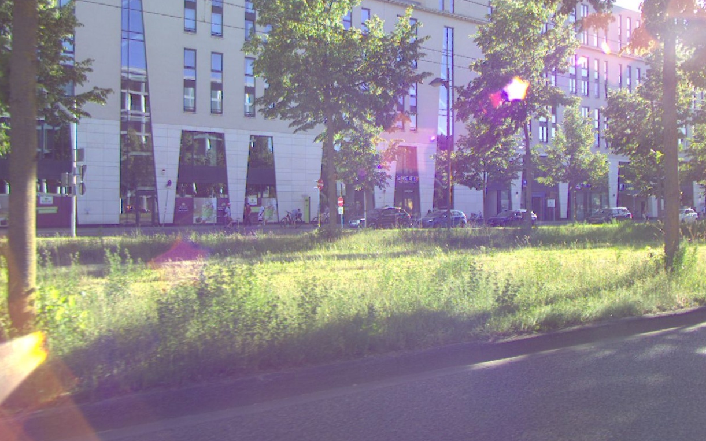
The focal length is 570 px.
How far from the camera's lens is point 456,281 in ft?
27.4

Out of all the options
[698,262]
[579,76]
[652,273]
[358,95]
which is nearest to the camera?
[652,273]

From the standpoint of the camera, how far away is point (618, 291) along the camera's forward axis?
768 centimetres

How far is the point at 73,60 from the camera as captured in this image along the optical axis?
15.0m

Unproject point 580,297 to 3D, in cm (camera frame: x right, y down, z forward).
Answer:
(263, 86, 683)

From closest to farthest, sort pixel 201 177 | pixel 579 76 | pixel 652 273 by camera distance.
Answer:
pixel 652 273 → pixel 201 177 → pixel 579 76

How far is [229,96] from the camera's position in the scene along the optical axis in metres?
43.3

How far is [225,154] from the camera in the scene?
43.1 m

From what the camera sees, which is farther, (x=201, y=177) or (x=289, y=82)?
(x=201, y=177)

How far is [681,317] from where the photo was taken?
743cm

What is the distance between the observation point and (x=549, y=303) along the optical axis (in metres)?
6.48

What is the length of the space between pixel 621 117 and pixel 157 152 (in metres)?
29.8

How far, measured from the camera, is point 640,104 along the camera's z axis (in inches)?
1203

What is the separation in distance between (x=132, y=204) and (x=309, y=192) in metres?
14.1

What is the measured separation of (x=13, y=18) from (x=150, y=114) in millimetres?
38027

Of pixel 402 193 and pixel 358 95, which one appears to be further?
pixel 402 193

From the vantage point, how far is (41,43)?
1363 centimetres

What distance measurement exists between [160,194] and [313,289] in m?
36.1

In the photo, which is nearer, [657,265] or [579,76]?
[657,265]

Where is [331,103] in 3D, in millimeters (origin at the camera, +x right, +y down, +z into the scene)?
(-740, -3817, 19180)

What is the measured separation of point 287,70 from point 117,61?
2298 centimetres

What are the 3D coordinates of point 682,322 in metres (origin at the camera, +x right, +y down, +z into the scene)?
(3.97, 1.17, 7.21)

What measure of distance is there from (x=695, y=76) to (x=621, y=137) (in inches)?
764
